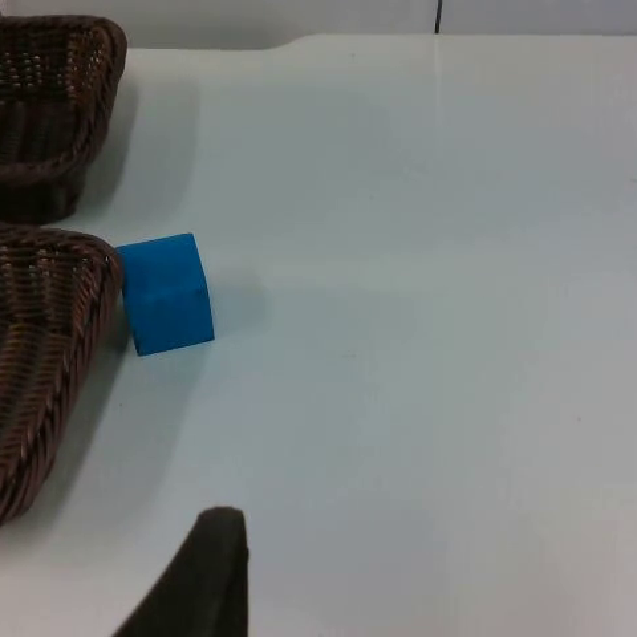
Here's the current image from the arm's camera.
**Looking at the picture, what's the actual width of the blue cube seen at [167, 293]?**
Close to 4.9 cm.

